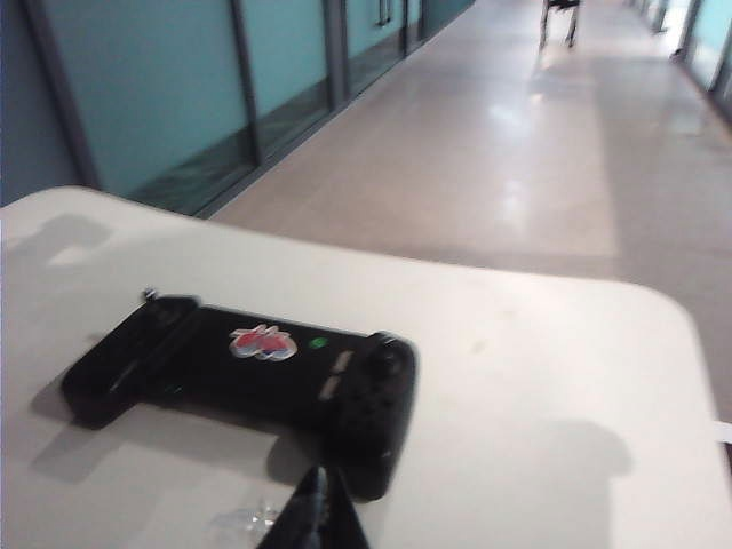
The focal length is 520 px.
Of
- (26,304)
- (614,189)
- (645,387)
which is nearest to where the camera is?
(645,387)

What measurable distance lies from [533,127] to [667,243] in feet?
4.195

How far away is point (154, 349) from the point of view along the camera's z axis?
0.346m

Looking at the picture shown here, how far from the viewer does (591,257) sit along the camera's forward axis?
1789mm

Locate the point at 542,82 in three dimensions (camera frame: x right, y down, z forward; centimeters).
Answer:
(119.3, -133.3, 366.8)

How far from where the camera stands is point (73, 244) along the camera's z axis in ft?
1.751

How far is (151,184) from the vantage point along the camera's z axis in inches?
69.54

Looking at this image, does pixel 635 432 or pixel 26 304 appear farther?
pixel 26 304

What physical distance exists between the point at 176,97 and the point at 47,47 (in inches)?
20.94

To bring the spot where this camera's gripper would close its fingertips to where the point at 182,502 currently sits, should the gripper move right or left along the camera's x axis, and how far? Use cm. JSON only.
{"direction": "left", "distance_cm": 9.9}

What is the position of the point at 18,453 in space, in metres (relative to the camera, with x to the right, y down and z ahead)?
(-0.219, 0.112, 0.322)

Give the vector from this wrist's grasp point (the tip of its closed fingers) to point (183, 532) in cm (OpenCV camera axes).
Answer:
(-9.3, 10.2, 18.5)

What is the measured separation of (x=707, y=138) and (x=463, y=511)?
308.2cm

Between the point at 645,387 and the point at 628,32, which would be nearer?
the point at 645,387

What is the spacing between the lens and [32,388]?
369 millimetres

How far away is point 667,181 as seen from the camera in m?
2.297

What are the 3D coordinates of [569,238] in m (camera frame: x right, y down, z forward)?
(0.714, -0.125, 1.897)

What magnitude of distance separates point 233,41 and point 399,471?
209.9 cm

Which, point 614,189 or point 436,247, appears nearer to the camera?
point 436,247

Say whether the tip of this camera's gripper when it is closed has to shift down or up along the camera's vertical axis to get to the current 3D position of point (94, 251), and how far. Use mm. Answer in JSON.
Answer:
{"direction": "up", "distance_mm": 59}

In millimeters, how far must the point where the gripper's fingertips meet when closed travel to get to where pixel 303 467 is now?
235

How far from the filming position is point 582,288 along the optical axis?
0.464 metres

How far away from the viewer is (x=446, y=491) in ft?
0.985

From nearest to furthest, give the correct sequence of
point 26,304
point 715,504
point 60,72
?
point 715,504 → point 26,304 → point 60,72

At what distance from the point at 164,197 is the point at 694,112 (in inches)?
118.08

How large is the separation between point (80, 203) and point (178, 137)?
134.8 centimetres

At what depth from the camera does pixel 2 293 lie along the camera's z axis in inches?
18.23
